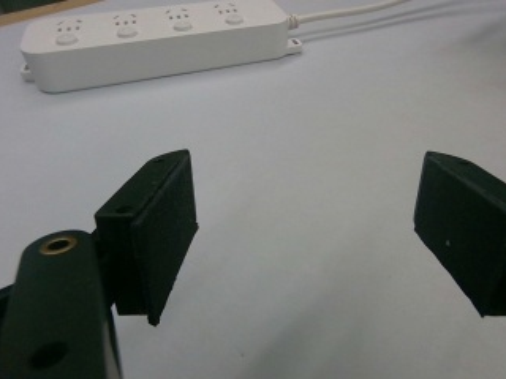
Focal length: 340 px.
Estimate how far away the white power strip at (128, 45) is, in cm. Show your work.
Physical size ≈ 19.5 cm
Opposite edges: (25, 59), (287, 26)
Apparent size = √((287 − 25)² + (59 − 26)²) = 264 px
Distance from the camera = focal length × physical size / apparent size = 340 × 19.5 / 264 = 25.1 cm
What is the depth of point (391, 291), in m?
0.15
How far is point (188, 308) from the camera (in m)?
0.14
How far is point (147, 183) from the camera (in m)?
0.09
